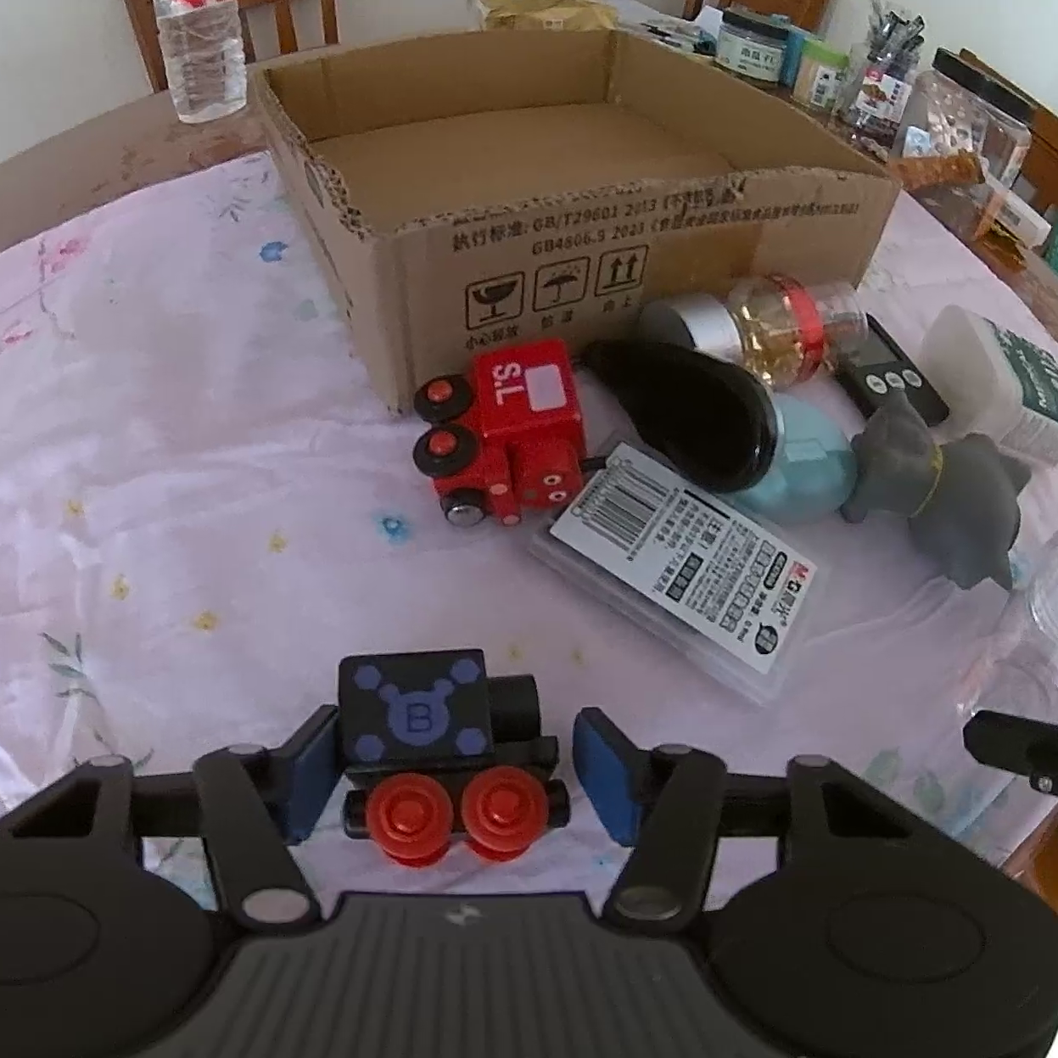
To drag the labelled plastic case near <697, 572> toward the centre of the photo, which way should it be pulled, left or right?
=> left
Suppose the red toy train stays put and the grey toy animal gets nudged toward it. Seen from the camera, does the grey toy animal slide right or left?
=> left
